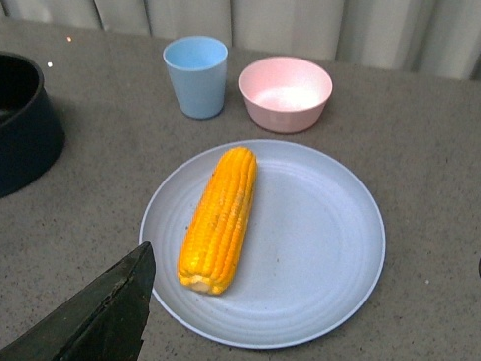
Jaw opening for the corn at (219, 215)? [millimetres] 48 millimetres
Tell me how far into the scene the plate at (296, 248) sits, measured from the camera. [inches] 15.0 inches
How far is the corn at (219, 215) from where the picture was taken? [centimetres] 34.7 centimetres
